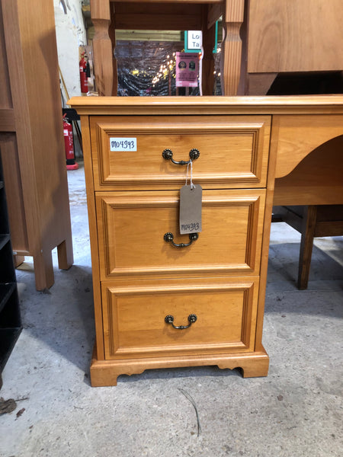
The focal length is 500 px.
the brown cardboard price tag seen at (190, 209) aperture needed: 1.9 in.
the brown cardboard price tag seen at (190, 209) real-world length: 4.5 in.
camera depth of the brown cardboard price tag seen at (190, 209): 46.6 in.
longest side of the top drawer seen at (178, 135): 16.1 in.
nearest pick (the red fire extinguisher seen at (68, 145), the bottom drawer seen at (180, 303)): The bottom drawer.
